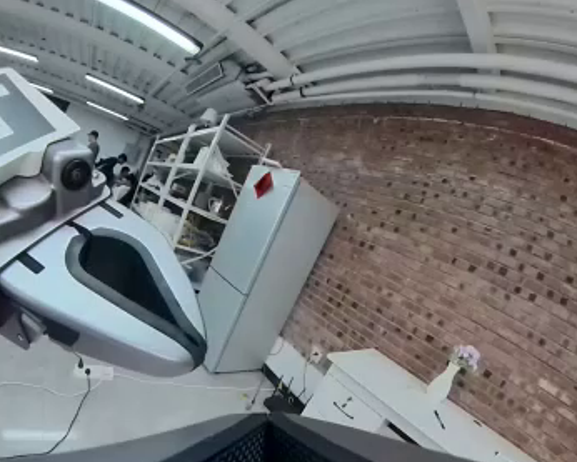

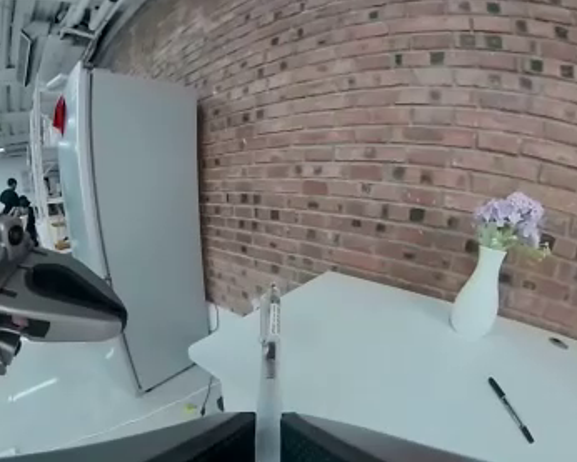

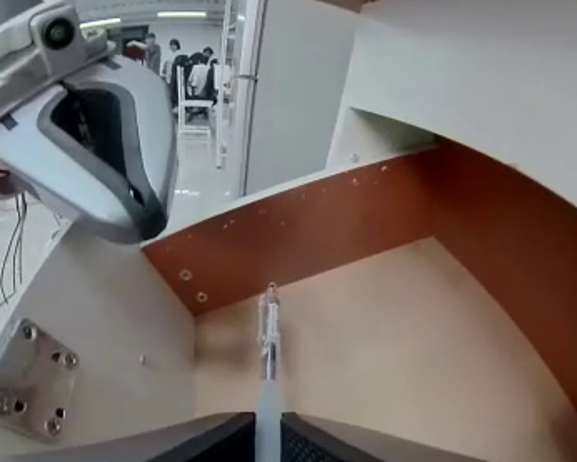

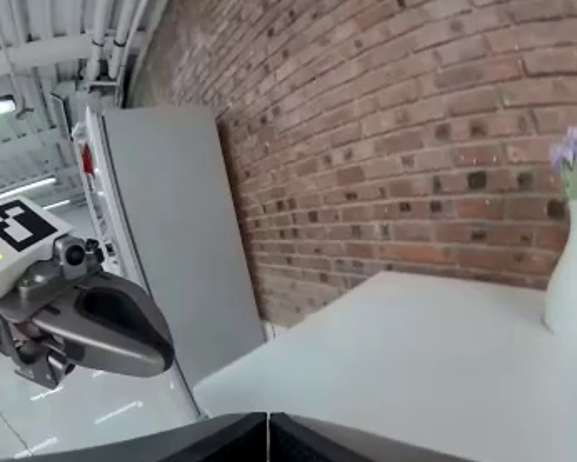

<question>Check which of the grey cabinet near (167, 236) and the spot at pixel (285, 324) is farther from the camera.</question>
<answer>Farther: the spot at pixel (285, 324)</answer>
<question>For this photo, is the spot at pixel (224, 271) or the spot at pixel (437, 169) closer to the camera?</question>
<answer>That would be the spot at pixel (437, 169).</answer>
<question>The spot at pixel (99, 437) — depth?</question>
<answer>0.91 meters.</answer>
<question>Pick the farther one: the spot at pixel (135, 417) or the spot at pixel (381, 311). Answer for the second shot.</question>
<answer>The spot at pixel (135, 417) is further.</answer>
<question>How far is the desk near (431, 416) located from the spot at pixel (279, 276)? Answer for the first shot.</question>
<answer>approx 1.28 meters</answer>
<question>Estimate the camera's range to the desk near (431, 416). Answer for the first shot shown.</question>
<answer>I'd say 0.81 meters.</answer>
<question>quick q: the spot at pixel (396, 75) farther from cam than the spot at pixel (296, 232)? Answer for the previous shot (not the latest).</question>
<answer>no</answer>
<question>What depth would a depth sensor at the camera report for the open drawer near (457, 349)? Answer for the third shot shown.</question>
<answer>Estimated at 0.16 meters.</answer>
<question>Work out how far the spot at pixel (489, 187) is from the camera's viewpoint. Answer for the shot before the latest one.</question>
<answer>It's roughly 0.17 meters from the lens.</answer>
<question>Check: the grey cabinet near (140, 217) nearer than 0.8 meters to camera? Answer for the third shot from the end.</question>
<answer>no</answer>
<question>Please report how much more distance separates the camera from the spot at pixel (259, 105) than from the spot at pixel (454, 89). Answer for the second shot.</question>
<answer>It's 0.42 meters deeper.</answer>
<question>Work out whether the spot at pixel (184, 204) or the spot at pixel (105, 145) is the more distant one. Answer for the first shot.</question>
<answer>The spot at pixel (105, 145) is further.</answer>
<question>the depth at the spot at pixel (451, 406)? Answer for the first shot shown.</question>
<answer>It's roughly 1.01 meters from the lens.</answer>
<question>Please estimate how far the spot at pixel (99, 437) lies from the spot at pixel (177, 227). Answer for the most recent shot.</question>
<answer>I'd say 1.34 meters.</answer>
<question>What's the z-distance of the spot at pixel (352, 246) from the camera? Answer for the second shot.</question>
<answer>0.90 meters, roughly.</answer>
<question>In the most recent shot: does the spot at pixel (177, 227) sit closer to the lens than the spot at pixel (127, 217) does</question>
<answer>no</answer>
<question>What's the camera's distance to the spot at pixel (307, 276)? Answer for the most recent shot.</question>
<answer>I'd estimate 1.07 meters.</answer>
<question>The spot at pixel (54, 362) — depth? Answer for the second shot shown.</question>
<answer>Around 1.16 meters.</answer>
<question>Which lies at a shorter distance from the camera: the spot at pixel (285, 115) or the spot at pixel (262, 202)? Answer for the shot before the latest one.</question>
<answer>The spot at pixel (262, 202) is nearer the lens.</answer>
